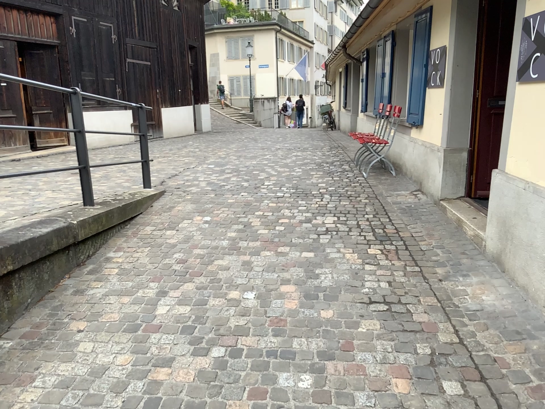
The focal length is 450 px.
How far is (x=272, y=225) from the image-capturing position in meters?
4.21

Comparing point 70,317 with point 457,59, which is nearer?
point 70,317

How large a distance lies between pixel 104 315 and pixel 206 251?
3.53 ft

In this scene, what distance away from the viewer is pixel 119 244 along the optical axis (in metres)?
3.79

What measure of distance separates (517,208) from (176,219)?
9.57 ft

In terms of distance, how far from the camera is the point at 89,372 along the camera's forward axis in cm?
219

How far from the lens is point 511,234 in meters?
2.86

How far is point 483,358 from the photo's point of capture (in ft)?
7.29

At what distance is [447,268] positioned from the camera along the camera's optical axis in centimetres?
317

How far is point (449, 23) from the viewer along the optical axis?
13.7 feet

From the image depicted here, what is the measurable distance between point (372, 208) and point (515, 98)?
6.72ft

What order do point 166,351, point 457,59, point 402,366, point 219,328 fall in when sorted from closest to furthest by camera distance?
point 402,366
point 166,351
point 219,328
point 457,59

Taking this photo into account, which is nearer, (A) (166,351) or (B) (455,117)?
(A) (166,351)

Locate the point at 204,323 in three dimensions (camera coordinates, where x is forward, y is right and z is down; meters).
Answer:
(2.59, -0.36, 0.68)

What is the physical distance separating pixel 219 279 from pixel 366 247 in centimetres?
124

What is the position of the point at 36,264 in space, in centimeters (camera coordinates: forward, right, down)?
(292, -149, 38)

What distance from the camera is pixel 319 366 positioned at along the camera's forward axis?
86.7 inches

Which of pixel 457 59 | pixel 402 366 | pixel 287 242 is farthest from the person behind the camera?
pixel 457 59

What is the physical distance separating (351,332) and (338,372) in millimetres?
364

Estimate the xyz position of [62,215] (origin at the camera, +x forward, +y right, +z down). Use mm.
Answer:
(3311, -1507, 76)

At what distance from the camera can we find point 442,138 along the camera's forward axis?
4.32 m

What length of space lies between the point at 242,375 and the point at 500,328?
1412 millimetres

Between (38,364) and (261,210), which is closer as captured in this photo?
(38,364)
